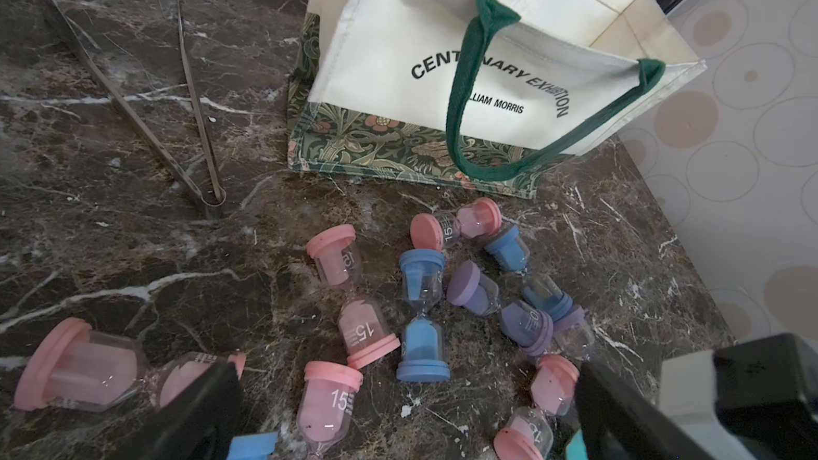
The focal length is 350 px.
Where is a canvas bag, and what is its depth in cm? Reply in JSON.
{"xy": [471, 40], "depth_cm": 22.1}
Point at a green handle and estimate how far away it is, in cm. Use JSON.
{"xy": [495, 16], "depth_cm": 21.1}
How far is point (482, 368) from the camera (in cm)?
33.9
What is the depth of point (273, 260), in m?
0.297
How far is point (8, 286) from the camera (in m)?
0.216
